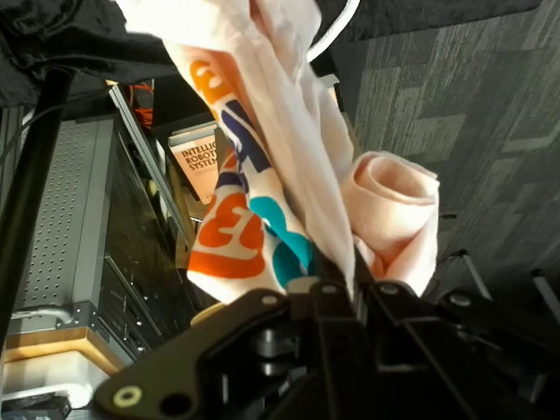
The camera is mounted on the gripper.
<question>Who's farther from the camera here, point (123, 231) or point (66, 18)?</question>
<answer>Point (123, 231)</answer>
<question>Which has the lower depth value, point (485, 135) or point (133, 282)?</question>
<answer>Point (133, 282)</answer>
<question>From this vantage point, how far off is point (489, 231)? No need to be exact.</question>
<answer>2.8 m</answer>
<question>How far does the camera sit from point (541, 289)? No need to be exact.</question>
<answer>3.5 m</answer>
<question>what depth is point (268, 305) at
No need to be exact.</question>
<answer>0.1 m</answer>
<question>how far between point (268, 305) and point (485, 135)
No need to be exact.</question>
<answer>2.2 m</answer>
